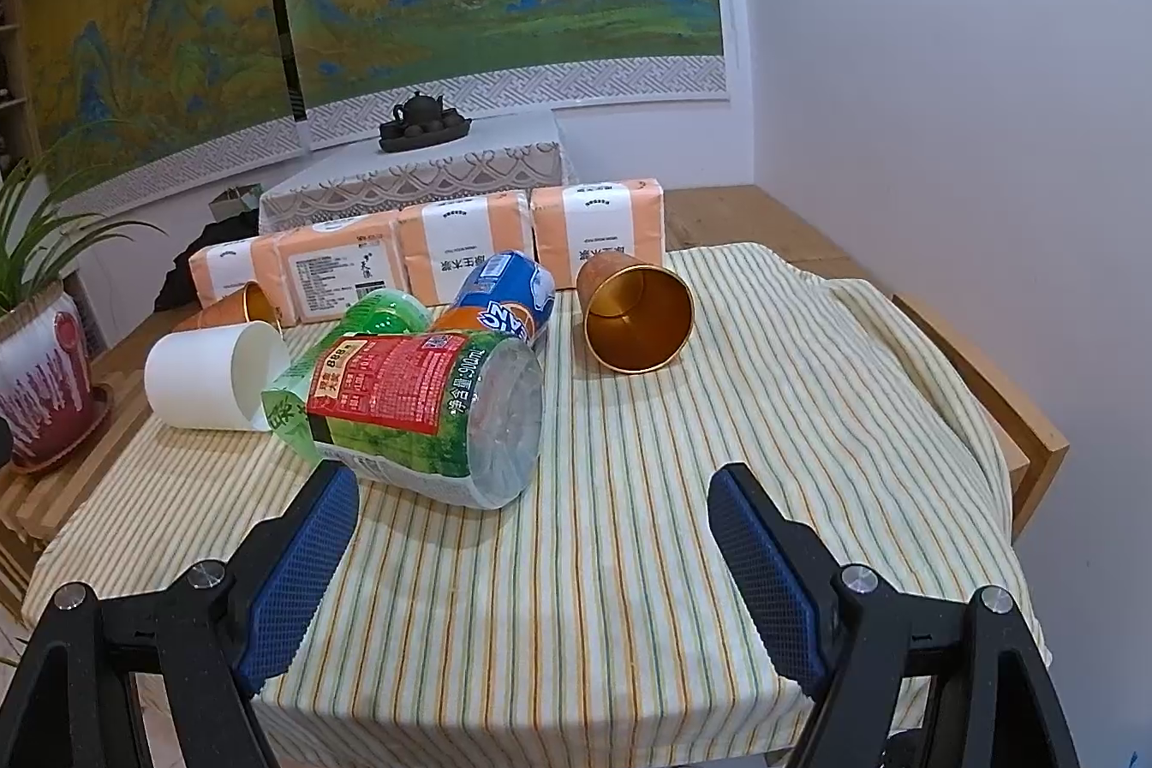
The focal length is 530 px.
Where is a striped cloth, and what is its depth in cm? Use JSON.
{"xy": [564, 629], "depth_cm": 19.0}
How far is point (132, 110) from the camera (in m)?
1.583
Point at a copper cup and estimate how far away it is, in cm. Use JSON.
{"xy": [635, 308], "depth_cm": 36.1}
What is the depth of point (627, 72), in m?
1.617
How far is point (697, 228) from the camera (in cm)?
144.2
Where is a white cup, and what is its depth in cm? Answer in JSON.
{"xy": [207, 378], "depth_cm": 29.2}
